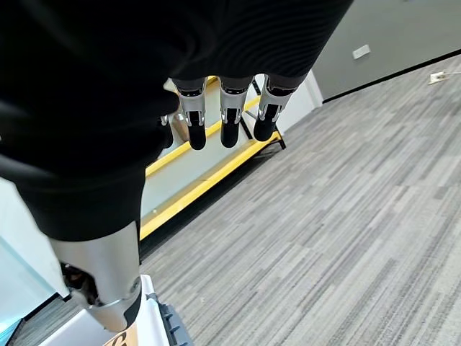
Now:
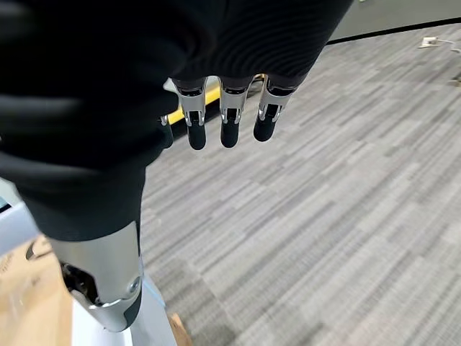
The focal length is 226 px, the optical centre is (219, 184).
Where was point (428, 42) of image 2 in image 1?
[437, 78]
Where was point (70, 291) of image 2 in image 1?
on the gripper
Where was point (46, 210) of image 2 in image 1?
on the gripper
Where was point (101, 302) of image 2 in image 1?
on the gripper
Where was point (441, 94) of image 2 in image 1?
out of view
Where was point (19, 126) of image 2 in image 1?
on the gripper
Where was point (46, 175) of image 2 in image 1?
on the gripper
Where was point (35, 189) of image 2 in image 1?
on the gripper
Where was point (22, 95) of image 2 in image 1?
on the gripper
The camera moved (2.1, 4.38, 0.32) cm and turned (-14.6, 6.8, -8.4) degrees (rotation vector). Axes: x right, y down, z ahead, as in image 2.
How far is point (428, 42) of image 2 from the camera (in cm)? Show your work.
Same point in image 1: (437, 78)
Lens distortion: small
Corrected for the turn = (437, 78) rotated by (14.6, -6.8, 8.4) degrees = (433, 49)
Disparity in y = 49 - 42 = 7 px, too small to triangulate
Depth ≈ 133.6 cm
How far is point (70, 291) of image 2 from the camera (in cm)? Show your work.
Same point in image 1: it moves with the camera, so can't triangulate
Depth ≈ 6.9 cm
